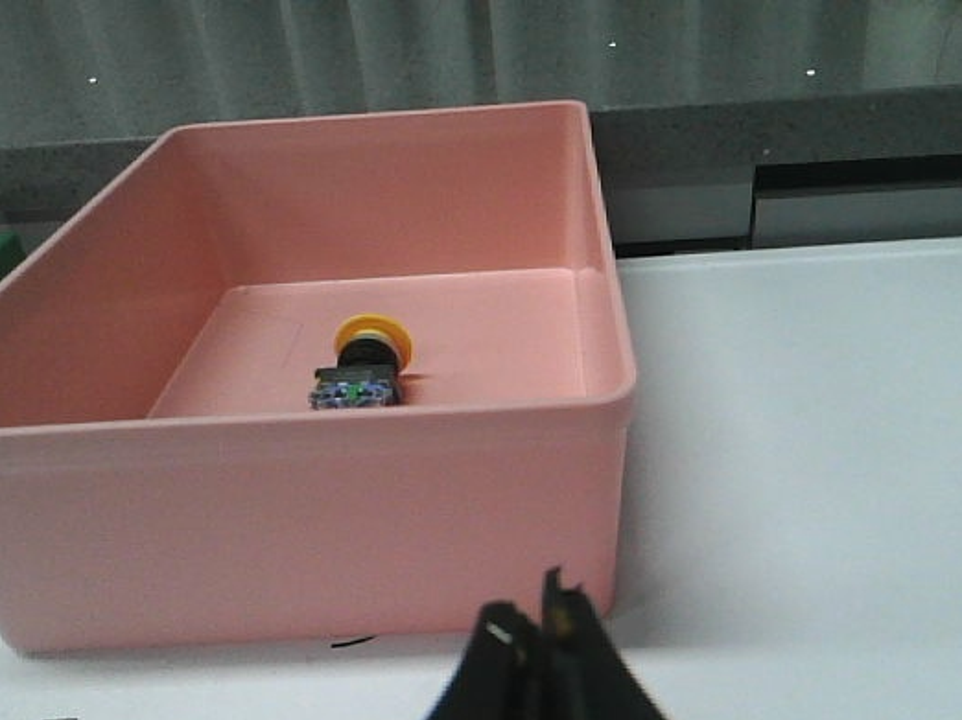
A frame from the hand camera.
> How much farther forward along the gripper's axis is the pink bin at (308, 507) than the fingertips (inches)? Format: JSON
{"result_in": 6}
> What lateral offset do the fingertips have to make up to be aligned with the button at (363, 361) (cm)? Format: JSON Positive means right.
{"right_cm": -8}
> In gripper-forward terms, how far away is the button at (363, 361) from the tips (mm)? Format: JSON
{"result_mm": 317}
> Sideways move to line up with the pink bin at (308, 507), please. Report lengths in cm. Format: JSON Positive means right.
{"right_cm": -7}
